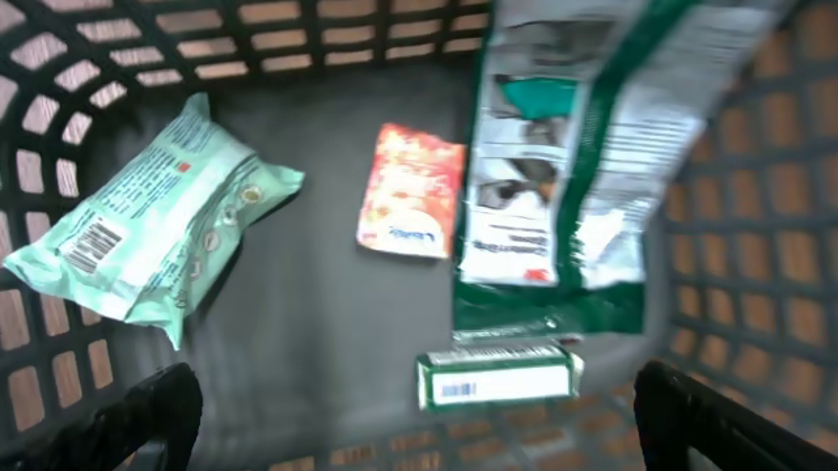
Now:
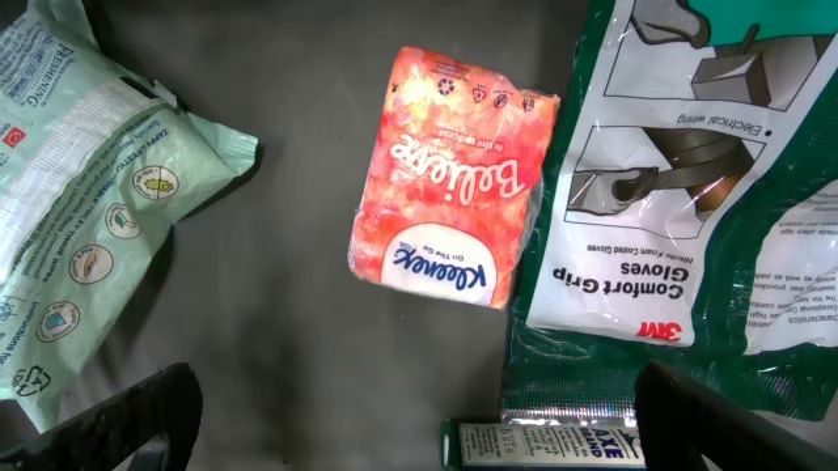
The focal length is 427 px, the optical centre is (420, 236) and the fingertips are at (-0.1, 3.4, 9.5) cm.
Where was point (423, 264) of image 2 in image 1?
[402, 233]
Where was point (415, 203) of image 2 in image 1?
[395, 198]
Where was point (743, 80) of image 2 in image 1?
[545, 134]
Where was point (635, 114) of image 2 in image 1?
[501, 151]
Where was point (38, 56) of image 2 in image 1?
[197, 128]
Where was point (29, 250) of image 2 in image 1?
[193, 222]
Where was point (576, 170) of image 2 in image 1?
[478, 184]
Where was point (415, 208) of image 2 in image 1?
[395, 201]
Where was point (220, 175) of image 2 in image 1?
[282, 193]
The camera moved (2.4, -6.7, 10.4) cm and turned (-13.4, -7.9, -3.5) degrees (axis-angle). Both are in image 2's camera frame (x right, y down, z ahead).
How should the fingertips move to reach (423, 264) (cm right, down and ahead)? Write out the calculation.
Same point in image 1: (402, 233)
Lens distortion: small
Without the rotation = (402, 233) rotated by (13.4, 7.9, 3.5) degrees = (465, 131)
Disparity in y = 131 − 264 = -133 px
Pixels from centre = 131 − 236 = -105 px
Depth = (focal length × move down − pixels from centre × move ahead) ÷ disparity = (427 × (-6.7) − (-105) × 10.4) ÷ (-133) = (-2860.9 − (-1092)) ÷ (-133) = -1768.9 ÷ (-133) = 13.3 cm
Right of the camera = (x − centre x) × depth ÷ focal length = (423 − 420) × 13.3 ÷ 427 = 0.1 cm
Down from the camera = (y − centre y) × depth ÷ focal length = (264 − 236) × 13.3 ÷ 427 = 0.9 cm
From the fingertips = (right, down, depth) − fingertips = (0.1, 0.9, 13.3) − (-0.1, 3.4, 9.5) = (0.2, -2.5, 3.8) cm
Between the fingers? no
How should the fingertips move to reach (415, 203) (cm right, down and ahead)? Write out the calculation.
Same point in image 1: (395, 198)
Lens distortion: small
Without the rotation = (395, 198) rotated by (13.4, 7.9, 3.5) degrees = (460, 93)
Disparity in y = 93 − 203 = -110 px
Pixels from centre = 93 − 236 = -143 px
Depth = (focal length × move down − pixels from centre × move ahead) ÷ disparity = (427 × (-6.7) − (-143) × 10.4) ÷ (-110) = (-2860.9 − (-1487.2)) ÷ (-110) = -1373.7 ÷ (-110) = 12.5 cm
Right of the camera = (x − centre x) × depth ÷ focal length = (415 − 420) × 12.5 ÷ 427 = -0.1 cm
Down from the camera = (y − centre y) × depth ÷ focal length = (203 − 236) × 12.5 ÷ 427 = -1.0 cm
From the fingertips = (right, down, depth) − fingertips = (-0.1, -1.0, 12.5) − (-0.1, 3.4, 9.5) = (0.0, -4.4, 3.0) cm
Between the fingers? no
